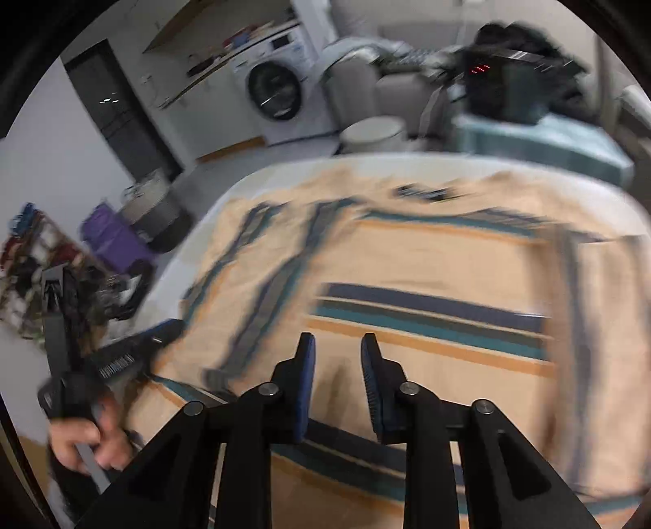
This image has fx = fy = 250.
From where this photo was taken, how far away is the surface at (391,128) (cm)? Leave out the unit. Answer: 102.3
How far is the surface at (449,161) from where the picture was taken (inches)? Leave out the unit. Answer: 10.6
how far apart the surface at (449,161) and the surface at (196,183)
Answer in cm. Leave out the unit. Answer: 251.0
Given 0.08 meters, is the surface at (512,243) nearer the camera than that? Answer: Nope.
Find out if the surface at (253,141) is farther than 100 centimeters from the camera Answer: Yep.
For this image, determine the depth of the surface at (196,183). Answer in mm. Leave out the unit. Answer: 2085
